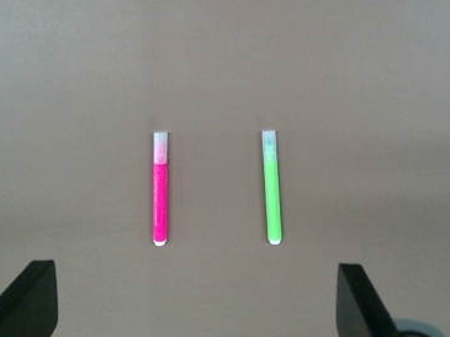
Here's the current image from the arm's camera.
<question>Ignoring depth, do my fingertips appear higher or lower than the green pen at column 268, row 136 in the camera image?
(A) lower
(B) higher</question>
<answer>(A) lower</answer>
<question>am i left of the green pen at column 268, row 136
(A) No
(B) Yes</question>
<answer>(B) Yes</answer>
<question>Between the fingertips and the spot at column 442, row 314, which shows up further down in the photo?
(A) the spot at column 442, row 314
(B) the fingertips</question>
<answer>(A) the spot at column 442, row 314</answer>
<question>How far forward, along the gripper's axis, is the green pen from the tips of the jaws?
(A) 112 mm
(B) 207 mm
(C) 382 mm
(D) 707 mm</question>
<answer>(C) 382 mm</answer>
